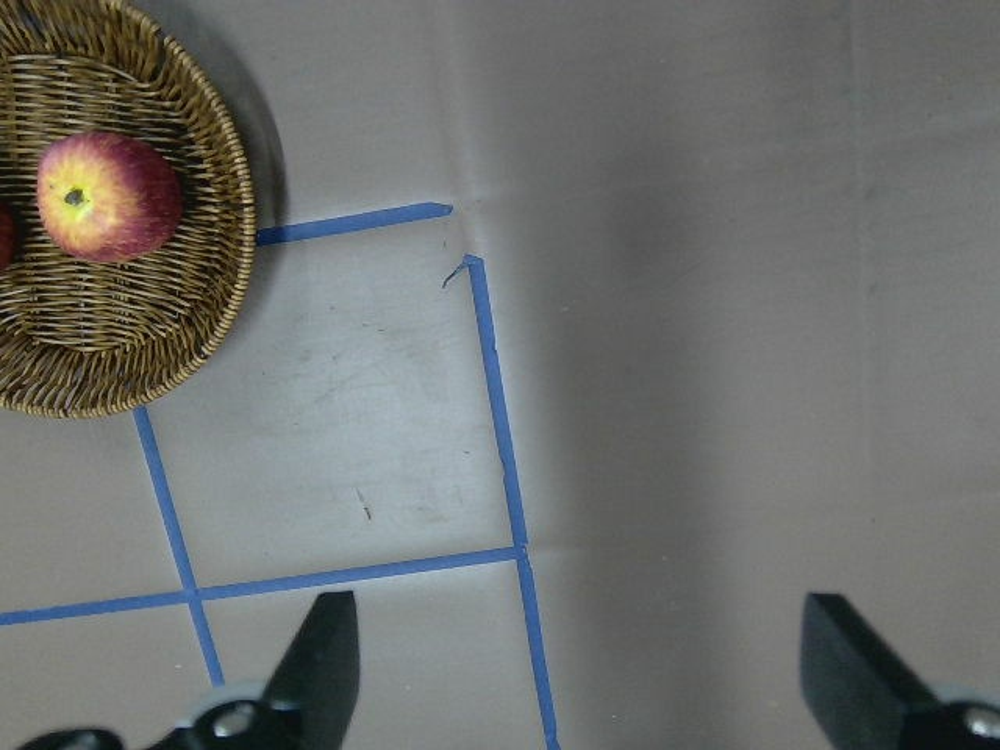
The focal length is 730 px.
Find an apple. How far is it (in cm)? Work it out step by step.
Location: (107, 194)
Endpoints: (110, 133), (110, 261)
Apparent span = 261 - 133 = 128 px
Real span ≈ 6.8 cm
Depth = focal length × real span / apparent span = 730 × 6.8 / 128 = 38.8 cm
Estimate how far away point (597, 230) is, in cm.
44.9
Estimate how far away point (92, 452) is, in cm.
49.3
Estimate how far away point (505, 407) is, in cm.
48.1
